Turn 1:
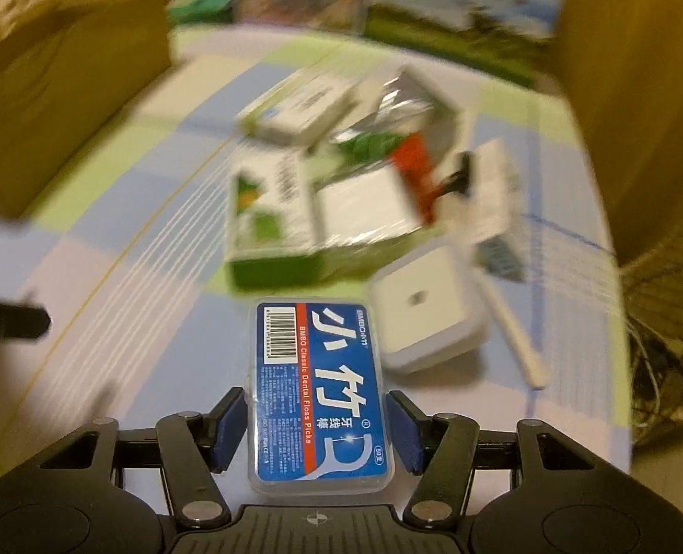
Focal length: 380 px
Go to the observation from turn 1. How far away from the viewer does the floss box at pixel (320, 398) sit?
The distance between the lens and the floss box at pixel (320, 398) is 126 millimeters.
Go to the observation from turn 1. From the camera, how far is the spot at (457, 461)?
Relative to the camera, the spot at (457, 461) sits at a depth of 72 millimeters.
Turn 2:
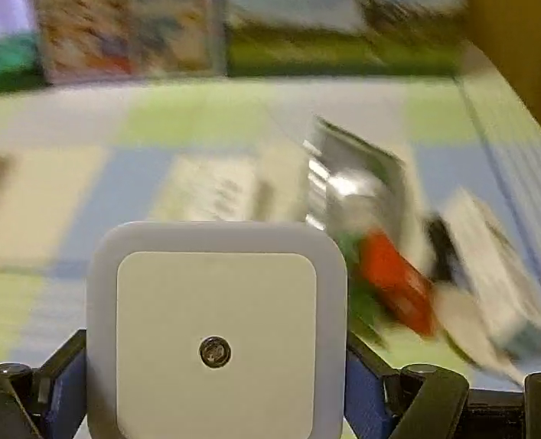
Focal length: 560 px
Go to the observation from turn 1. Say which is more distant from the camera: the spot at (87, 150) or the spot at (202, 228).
Between the spot at (87, 150) and the spot at (202, 228), the object deeper in the scene is the spot at (87, 150).
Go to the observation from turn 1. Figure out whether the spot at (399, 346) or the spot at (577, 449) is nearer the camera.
Between the spot at (577, 449) and the spot at (399, 346), the one more in the foreground is the spot at (577, 449).
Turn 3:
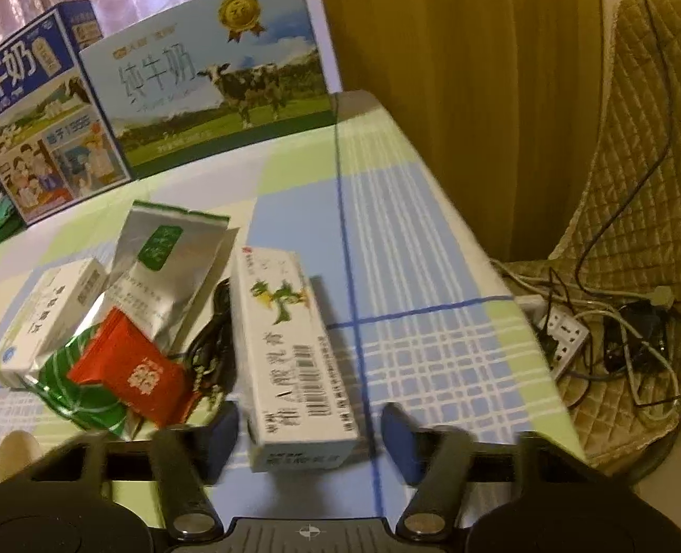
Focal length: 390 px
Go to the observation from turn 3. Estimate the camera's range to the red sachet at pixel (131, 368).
In camera coordinates, the red sachet at pixel (131, 368) has a depth of 175 millimeters.
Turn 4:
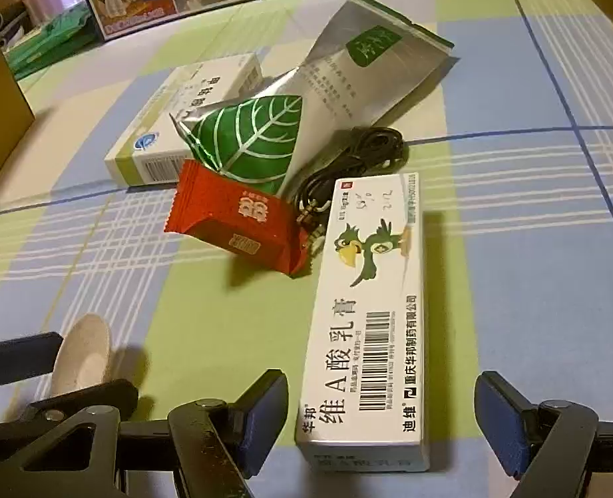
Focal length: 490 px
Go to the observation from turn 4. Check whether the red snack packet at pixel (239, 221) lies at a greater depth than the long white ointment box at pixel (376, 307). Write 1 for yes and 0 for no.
1
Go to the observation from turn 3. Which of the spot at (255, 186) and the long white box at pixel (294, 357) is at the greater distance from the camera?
When the spot at (255, 186) and the long white box at pixel (294, 357) are compared by camera distance, the farther is the spot at (255, 186).
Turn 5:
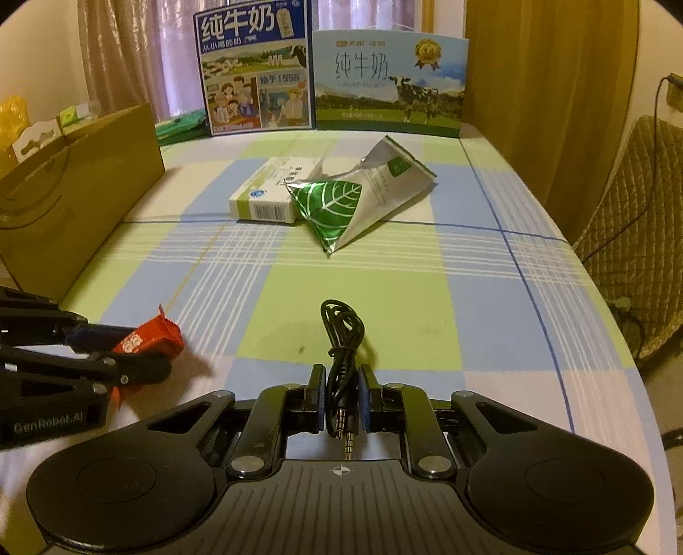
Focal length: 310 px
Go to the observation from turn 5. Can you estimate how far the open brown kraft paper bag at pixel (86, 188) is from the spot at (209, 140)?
The open brown kraft paper bag at pixel (86, 188) lies at a distance from the spot at (209, 140) of about 342 millimeters.
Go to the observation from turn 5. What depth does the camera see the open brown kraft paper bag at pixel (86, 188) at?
In camera coordinates, the open brown kraft paper bag at pixel (86, 188) has a depth of 262 millimeters.
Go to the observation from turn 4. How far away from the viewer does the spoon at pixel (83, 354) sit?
The range from the camera to the spoon at pixel (83, 354) is 204 millimeters.
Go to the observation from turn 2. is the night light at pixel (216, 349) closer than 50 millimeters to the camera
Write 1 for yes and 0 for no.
0
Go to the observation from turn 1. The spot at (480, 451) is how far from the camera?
The spot at (480, 451) has a depth from the camera of 85 millimeters.
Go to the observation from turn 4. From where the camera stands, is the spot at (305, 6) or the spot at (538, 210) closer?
Out of the spot at (305, 6) and the spot at (538, 210), closest to the camera is the spot at (538, 210).
